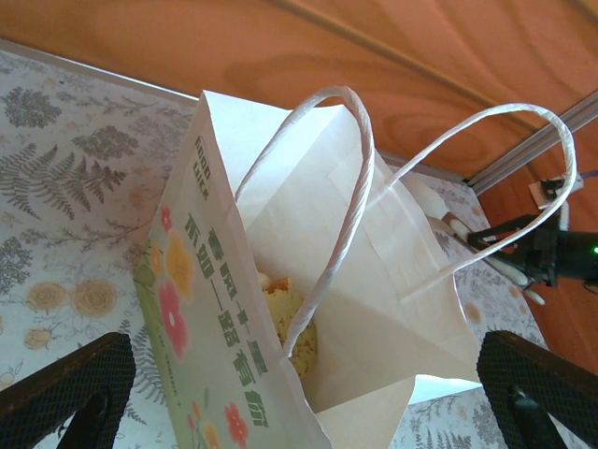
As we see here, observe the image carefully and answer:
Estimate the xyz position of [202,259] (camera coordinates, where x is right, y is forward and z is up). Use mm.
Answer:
(-60, 226, -22)

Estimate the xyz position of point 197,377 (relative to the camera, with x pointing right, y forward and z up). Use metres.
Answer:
(-0.076, 0.270, -0.114)

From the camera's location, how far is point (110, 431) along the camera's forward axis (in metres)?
0.085

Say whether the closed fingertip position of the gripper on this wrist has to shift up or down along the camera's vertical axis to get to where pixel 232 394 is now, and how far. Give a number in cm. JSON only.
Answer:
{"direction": "down", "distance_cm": 7.3}

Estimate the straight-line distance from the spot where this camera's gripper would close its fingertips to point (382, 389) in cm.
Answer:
11.3

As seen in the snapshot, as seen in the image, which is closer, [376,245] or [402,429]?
[376,245]

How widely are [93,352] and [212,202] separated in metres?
0.126

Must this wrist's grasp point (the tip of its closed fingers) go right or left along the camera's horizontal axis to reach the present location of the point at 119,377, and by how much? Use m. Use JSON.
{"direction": "left", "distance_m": 0.046}

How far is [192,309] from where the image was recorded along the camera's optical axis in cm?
25.5

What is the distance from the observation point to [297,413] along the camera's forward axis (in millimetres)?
157

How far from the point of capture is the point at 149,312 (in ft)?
1.171

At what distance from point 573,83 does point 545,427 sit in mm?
880

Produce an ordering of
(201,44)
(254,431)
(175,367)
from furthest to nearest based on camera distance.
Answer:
(201,44), (175,367), (254,431)

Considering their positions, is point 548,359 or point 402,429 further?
point 402,429

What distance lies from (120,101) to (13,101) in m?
0.120

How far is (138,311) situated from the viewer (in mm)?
377

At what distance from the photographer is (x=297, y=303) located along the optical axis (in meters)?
0.326

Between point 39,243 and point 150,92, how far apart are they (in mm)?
288

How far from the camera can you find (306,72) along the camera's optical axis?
0.613 meters

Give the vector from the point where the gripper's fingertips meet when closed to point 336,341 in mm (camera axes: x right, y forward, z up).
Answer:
(31, 221, -70)

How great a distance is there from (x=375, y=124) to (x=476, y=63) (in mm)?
209

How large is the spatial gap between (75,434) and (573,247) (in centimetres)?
48.9

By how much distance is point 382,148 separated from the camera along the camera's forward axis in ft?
2.673

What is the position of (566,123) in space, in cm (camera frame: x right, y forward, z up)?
(58.8, 79.3, 22.1)

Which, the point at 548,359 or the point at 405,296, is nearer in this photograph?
the point at 548,359

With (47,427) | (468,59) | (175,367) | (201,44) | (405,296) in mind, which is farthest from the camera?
(468,59)

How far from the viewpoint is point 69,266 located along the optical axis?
0.366 meters
